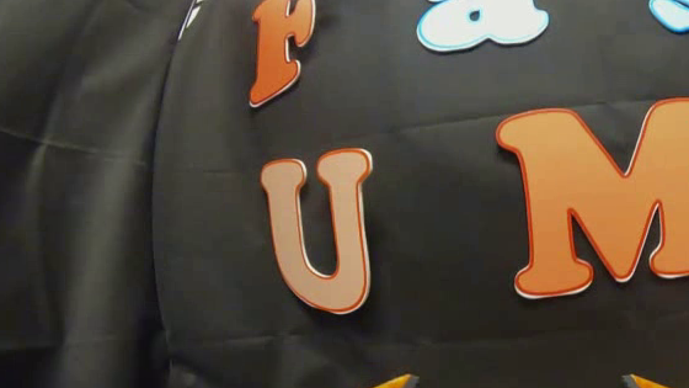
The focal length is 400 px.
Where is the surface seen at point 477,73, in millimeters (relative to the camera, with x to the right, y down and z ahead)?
(219, -245, 637)

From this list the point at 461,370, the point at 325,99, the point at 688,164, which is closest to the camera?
the point at 688,164

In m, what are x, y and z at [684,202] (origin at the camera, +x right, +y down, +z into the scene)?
(0.535, 0.011, 0.456)

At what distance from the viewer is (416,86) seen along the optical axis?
2.252 ft

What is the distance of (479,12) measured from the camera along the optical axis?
26.13 inches

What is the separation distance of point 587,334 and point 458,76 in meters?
0.569

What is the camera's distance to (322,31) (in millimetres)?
823

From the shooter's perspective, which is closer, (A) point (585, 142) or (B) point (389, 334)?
(A) point (585, 142)

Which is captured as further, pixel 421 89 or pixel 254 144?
pixel 254 144

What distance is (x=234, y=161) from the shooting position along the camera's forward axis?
891mm

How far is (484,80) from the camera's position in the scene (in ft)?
2.066

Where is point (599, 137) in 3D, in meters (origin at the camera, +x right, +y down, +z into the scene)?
(0.400, -0.112, 0.529)

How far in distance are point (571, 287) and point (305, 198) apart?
1.721 feet

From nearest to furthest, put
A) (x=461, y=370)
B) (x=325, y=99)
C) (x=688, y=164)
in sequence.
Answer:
(x=688, y=164) → (x=461, y=370) → (x=325, y=99)

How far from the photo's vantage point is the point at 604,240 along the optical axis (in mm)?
513

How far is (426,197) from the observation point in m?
0.660

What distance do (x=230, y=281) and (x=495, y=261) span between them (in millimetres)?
568

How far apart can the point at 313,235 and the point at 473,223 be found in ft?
1.032

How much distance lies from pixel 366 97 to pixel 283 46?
11.68 inches

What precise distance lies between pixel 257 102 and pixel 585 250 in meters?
0.761

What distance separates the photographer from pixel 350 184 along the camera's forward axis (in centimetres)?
72.2

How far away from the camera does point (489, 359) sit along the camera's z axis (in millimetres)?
618

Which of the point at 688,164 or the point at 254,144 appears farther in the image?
the point at 254,144
